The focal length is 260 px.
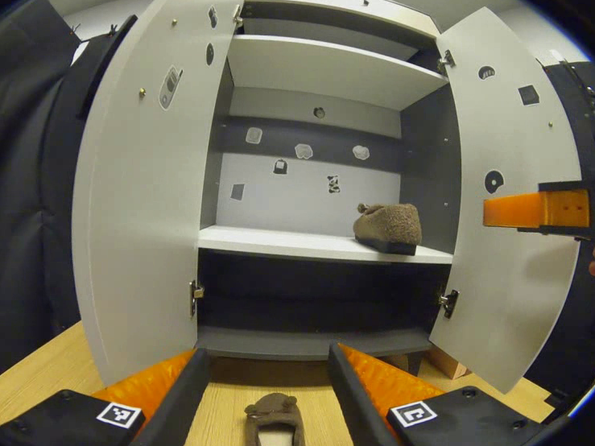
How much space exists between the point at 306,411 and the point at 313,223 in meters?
0.56

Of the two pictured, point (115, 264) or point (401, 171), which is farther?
point (401, 171)

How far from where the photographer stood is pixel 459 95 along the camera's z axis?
0.42 metres

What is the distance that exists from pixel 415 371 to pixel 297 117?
2.728 feet

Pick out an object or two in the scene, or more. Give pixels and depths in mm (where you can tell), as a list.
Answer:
- cabinet (316,181): 735 mm
- brown slipper (274,440)

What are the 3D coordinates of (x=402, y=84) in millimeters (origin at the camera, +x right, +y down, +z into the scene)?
(292, -420, 559)

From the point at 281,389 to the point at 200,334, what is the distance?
0.703ft

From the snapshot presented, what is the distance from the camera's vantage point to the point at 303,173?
2.387 feet

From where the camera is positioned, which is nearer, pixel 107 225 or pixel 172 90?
pixel 107 225

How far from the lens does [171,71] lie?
0.19 metres

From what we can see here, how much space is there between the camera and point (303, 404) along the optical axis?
1.248 feet

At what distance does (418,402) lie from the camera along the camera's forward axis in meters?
0.07

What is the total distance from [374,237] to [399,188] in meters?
0.40

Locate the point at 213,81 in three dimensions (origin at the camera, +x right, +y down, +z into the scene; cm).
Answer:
(-13.0, -27.1, 35.3)

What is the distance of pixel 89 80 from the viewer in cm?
59.2

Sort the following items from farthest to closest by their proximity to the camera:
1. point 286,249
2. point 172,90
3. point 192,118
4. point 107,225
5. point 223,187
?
point 223,187
point 286,249
point 192,118
point 172,90
point 107,225

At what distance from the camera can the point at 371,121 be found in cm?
73.2

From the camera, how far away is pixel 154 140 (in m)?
0.19
